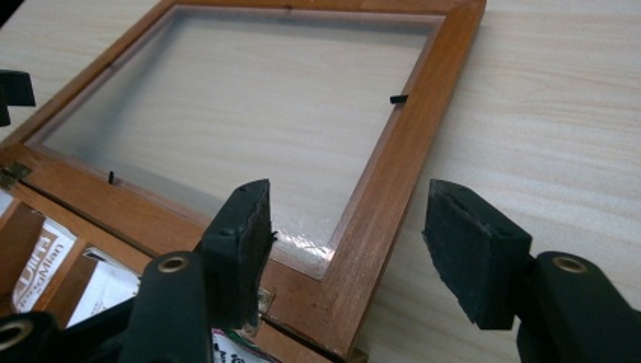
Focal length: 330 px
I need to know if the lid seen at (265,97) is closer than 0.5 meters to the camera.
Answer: Yes
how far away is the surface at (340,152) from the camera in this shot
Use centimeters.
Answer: The depth is 18.7 centimeters.
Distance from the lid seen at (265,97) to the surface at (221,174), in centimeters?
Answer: Around 6.0 centimeters.
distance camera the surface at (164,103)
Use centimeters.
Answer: Roughly 25.1 centimeters from the viewpoint.
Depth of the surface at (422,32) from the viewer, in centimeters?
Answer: About 19.7 centimeters from the camera.
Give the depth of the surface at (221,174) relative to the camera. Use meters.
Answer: Depth: 0.206 meters.
